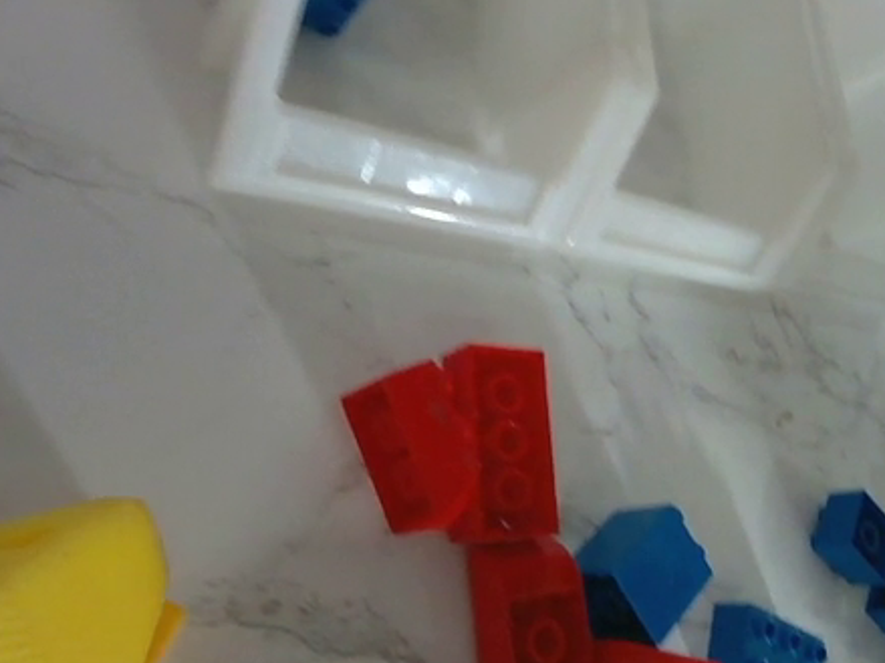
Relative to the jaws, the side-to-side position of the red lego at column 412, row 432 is 43mm left.
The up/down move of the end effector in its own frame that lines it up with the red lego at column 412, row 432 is 75mm down.
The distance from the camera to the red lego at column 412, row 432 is 231mm.
